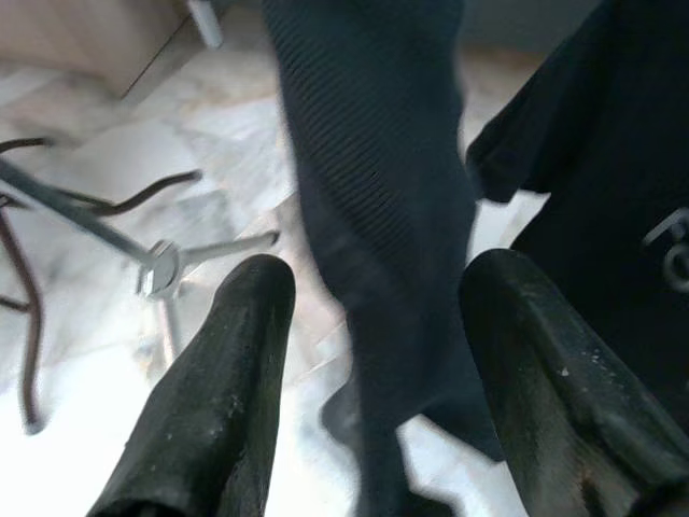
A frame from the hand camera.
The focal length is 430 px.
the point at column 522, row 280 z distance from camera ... 8.0 centimetres
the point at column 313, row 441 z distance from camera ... 70.8 centimetres
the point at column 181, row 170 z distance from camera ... 96.7 centimetres
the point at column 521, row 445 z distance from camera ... 7.2 centimetres
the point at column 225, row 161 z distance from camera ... 97.4 centimetres
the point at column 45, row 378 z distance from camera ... 79.6 centimetres
